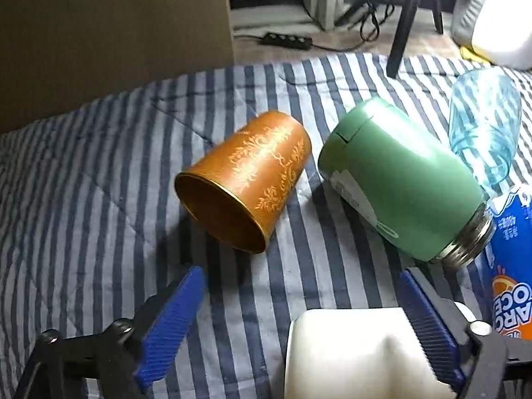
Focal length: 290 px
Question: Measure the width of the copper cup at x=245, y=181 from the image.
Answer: 6.0 cm

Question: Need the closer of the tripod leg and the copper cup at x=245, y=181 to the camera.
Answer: the copper cup

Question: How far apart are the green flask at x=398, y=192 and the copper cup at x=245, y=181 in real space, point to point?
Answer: 9.2 cm

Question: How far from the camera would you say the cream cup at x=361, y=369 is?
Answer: 10.9 cm

